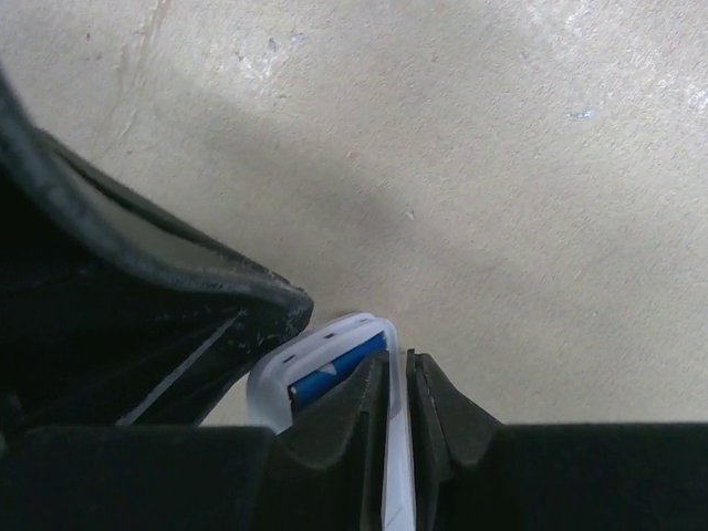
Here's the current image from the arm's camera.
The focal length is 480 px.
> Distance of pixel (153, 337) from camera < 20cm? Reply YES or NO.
YES.
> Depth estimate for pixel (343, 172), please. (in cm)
About 15.6cm.
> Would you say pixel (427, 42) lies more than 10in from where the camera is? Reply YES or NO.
NO.
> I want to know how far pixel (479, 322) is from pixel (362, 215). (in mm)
About 53mm.
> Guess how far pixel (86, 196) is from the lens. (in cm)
About 5.3cm.
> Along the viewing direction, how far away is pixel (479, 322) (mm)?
About 159mm.
